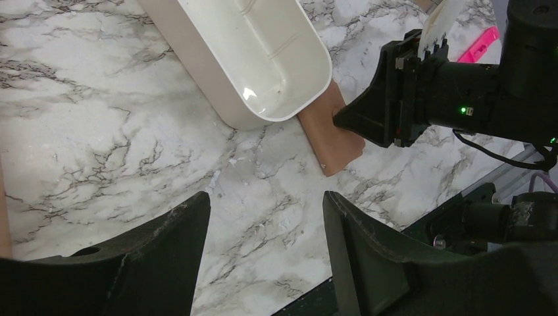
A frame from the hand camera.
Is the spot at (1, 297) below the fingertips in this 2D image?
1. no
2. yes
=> 2
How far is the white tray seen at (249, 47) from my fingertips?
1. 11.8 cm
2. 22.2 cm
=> 2
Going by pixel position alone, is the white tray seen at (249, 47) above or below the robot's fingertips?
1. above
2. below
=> 1
